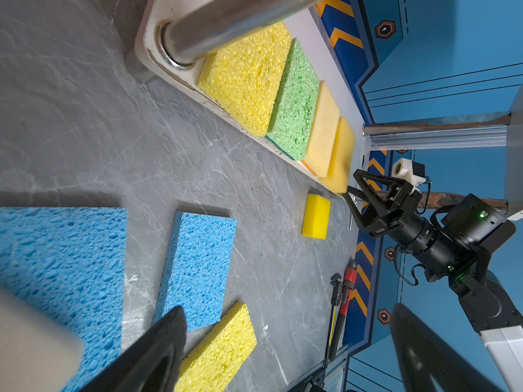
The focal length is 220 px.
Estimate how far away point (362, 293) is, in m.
0.799
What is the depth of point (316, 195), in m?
0.457
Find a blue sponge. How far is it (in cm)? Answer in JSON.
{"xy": [202, 234], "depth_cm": 24.6}
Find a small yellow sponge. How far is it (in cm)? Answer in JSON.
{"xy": [210, 365], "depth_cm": 26.7}
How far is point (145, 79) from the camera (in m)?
0.202
